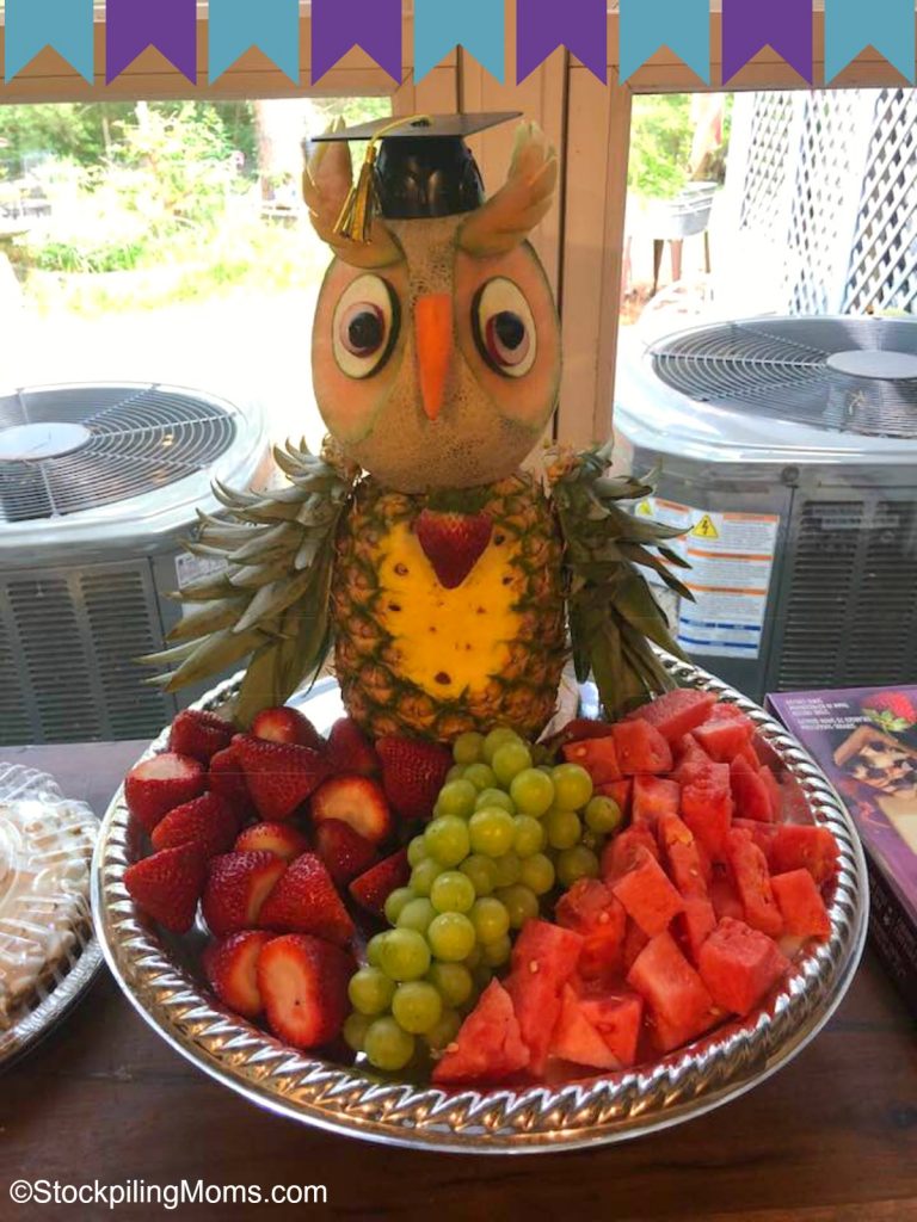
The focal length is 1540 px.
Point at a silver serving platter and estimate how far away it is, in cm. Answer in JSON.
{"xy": [485, 1109], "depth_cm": 70.4}
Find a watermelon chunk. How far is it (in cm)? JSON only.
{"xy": [541, 982], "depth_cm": 74.1}
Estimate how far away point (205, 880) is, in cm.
80.5
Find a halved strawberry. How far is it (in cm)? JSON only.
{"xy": [305, 988], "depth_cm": 74.2}
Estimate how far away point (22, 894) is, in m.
0.842
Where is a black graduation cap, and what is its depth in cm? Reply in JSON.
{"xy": [416, 168], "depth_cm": 72.9}
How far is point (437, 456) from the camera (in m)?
0.777
